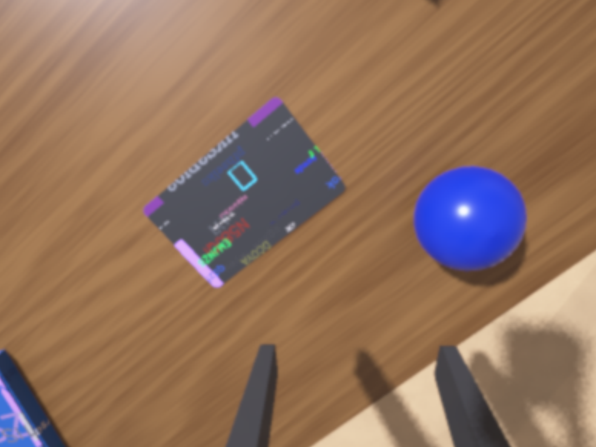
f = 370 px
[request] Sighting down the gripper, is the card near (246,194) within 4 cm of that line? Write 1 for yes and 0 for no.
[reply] 0
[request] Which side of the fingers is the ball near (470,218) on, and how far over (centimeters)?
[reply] right: 4.4
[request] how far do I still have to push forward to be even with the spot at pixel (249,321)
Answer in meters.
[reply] 0.057
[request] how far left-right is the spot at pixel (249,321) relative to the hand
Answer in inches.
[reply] left: 2.0
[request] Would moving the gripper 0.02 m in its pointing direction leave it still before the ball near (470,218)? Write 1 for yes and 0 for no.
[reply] 1
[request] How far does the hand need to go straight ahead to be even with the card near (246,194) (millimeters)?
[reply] 73
